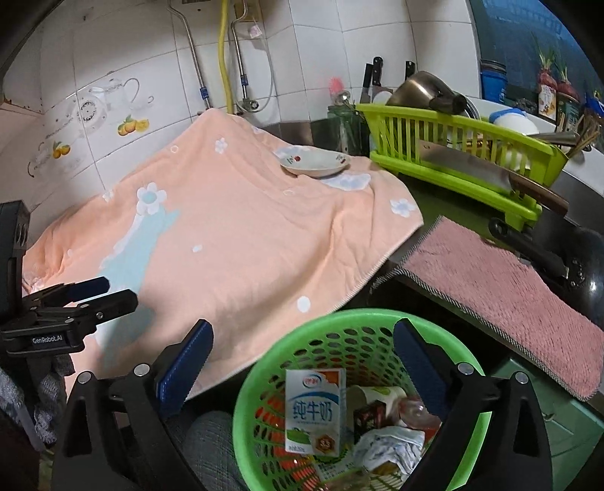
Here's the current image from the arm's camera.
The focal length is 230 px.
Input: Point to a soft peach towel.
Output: (234, 226)
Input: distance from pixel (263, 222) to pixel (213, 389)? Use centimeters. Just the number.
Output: 29.5
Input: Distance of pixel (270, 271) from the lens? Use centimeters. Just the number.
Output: 30.4
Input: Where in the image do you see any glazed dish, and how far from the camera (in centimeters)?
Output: (315, 161), 61.1 centimetres
